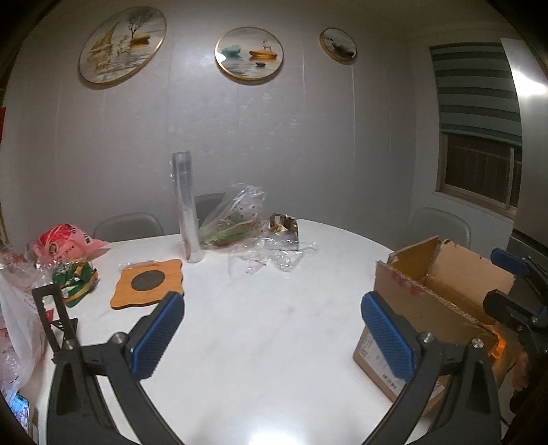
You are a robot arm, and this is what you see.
- Who's farther from the camera here, the spot at column 282, row 280 or the spot at column 205, row 352?
A: the spot at column 205, row 352 B: the spot at column 282, row 280
- B
- What's the depth of the spot at column 210, row 181 in this frame?
A: 178.9 cm B: 111.2 cm
- B
- Say the depth of the spot at column 324, row 116.
A: 117.7 cm B: 82.3 cm
- A
- At what distance from the camera does the spot at column 417, row 222 appear?
A: 17.4 cm B: 54.4 cm C: 30.8 cm D: 96.1 cm
- D
- Okay, the spot at column 94, row 201 versus the spot at column 375, row 124: which one's closer to the camera?
A: the spot at column 375, row 124 B: the spot at column 94, row 201
- B
